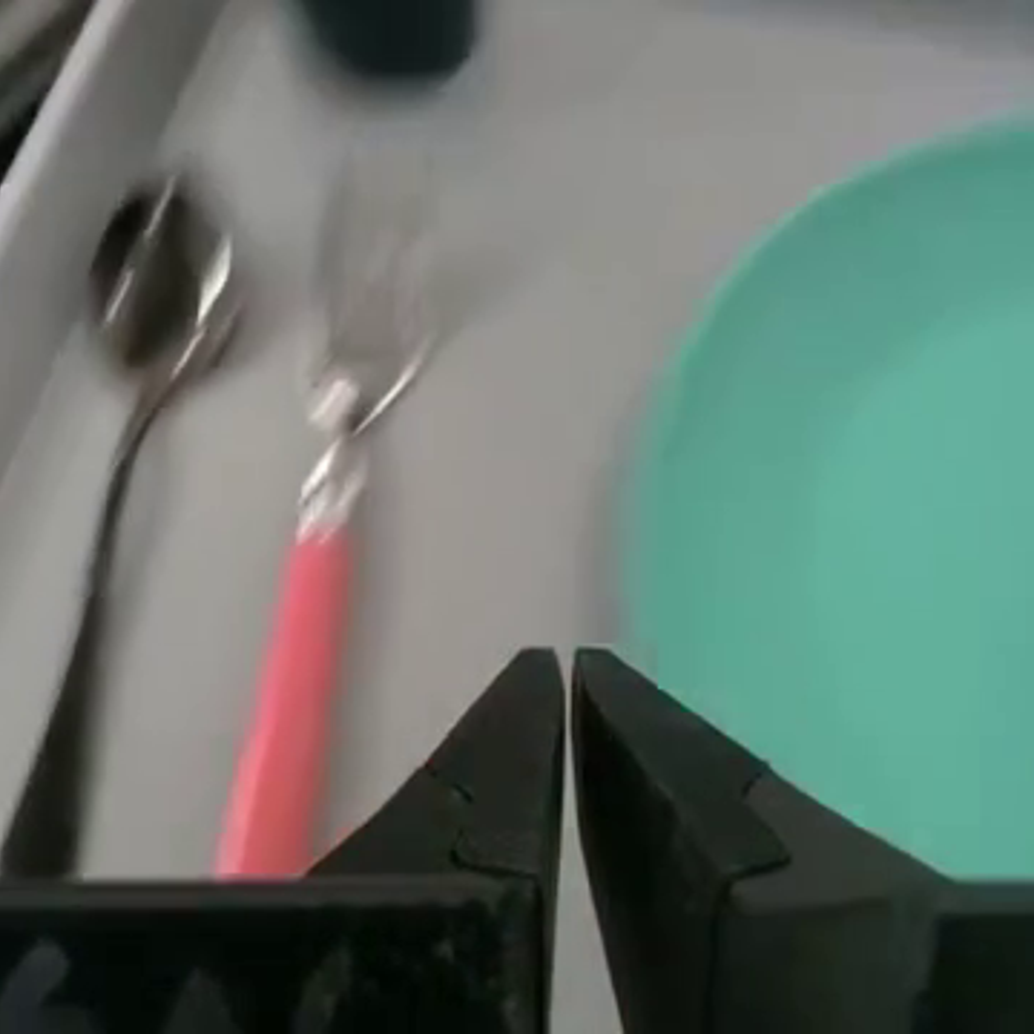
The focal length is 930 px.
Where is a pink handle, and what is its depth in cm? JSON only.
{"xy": [265, 845], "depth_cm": 19.5}
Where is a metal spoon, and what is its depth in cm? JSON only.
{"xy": [165, 277], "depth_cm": 24.2}
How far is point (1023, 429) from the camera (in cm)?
22.1
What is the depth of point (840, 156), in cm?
25.4
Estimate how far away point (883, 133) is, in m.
0.256
